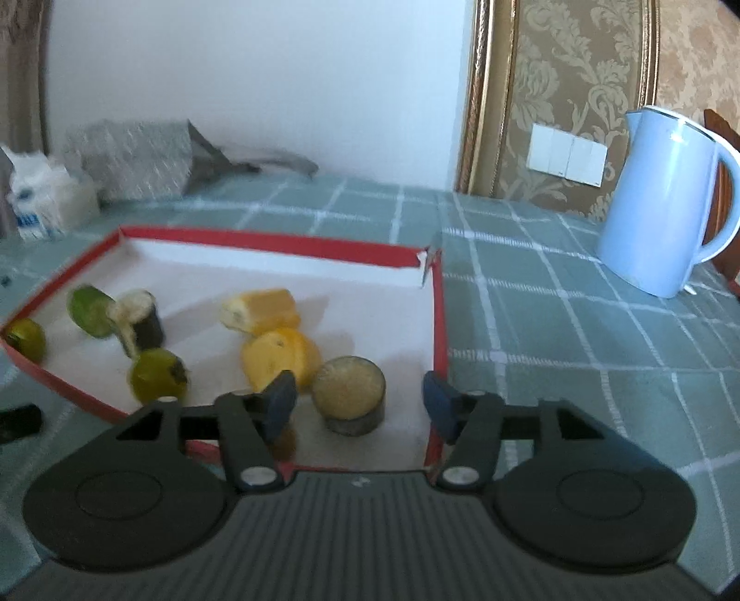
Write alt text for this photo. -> A black gripper in front of a red-rimmed white tray of cut produce on a checked tablecloth, with a light blue jug to the right.
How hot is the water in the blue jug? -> The photo can't show the temperature of anything inside the jug.
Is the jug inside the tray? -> No, the jug stands on the tablecloth, outside the tray.
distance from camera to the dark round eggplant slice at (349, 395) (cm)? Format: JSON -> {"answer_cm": 15.9}
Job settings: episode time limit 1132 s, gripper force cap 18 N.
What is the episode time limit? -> 1132 s
